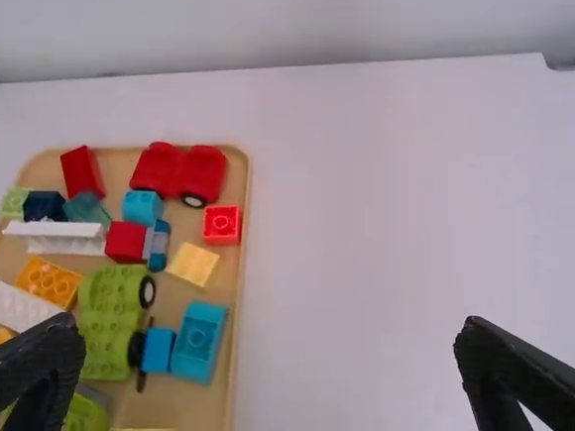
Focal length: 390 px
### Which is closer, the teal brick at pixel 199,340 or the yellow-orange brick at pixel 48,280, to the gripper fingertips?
The teal brick

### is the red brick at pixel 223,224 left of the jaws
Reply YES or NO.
YES

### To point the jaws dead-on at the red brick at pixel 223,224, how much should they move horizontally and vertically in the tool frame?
Left by 1.6 inches; down by 4.4 inches

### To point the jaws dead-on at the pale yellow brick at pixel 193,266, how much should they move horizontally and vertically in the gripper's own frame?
Left by 2.5 inches; down by 5.3 inches

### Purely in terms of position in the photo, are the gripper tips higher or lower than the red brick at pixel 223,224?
Lower

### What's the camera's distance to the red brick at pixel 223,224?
~14.4 inches

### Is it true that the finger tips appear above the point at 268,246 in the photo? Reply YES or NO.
NO

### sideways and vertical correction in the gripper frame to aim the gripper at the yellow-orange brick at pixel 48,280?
Left by 8.0 inches; down by 6.1 inches

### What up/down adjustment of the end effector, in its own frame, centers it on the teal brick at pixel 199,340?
Down by 6.6 inches

